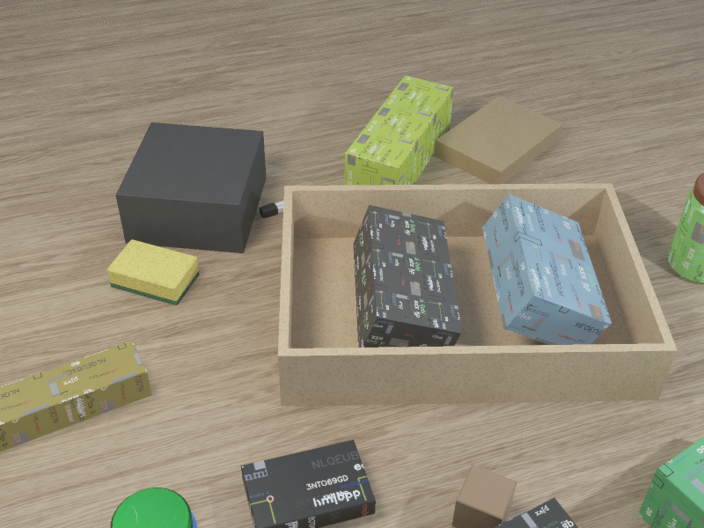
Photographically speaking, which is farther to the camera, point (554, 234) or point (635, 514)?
point (554, 234)

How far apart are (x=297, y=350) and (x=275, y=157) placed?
419 millimetres

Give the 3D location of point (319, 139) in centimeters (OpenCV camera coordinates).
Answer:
(-4.4, -17.0, 124.3)

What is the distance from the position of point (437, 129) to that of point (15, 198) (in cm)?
54.8

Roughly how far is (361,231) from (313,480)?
12.16 inches

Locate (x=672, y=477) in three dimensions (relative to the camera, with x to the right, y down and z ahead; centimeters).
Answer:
(27.0, 18.0, 76.6)

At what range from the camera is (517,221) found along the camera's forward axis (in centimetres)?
97.6

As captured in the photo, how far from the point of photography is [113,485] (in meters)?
0.83

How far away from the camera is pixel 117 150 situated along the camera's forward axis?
3.996 feet

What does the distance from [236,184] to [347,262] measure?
0.513 feet

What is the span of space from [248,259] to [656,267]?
0.48m

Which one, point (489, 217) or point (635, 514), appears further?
point (489, 217)

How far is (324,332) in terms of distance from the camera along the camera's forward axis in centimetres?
97.5

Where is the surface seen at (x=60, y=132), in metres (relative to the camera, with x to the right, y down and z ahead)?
(-0.400, -0.180, 1.246)

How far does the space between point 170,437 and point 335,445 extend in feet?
0.53

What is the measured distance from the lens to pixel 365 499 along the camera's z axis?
2.632ft

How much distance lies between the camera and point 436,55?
1.41m

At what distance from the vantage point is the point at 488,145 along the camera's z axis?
119.2 cm

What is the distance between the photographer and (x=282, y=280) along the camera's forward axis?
0.93 m

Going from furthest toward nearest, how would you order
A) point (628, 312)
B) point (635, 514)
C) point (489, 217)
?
point (489, 217), point (628, 312), point (635, 514)

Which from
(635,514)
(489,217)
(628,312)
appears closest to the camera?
(635,514)

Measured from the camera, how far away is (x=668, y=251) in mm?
1084
